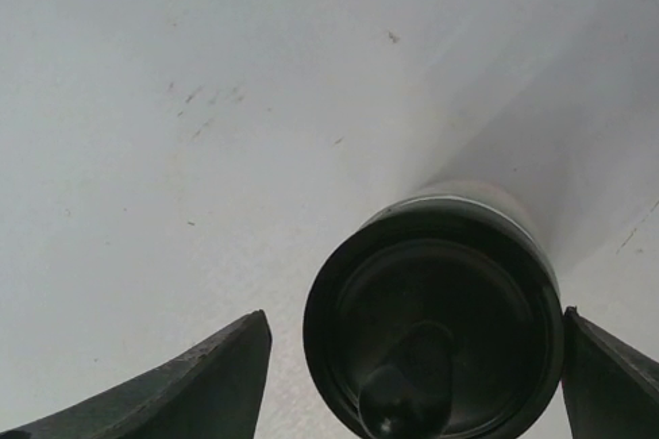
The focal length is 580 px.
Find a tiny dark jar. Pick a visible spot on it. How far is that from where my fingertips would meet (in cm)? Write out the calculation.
Where the fingertips would meet: at (411, 324), depth ≈ 14.9 cm
Tiny dark jar: at (435, 328), depth ≈ 12.6 cm
Forward = object depth − fingertip depth = 12.6 − 14.9 = -2.3 cm
Right of the fingertips ≈ 0.5 cm
Down from the fingertips ≈ -0.2 cm
Total distance = √(forward² + right² + down²) = √((-2.3)² + 0.5² + (-0.2)²) = 2.4 cm
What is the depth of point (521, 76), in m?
0.223
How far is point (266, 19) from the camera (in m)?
0.233
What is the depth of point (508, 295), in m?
0.127
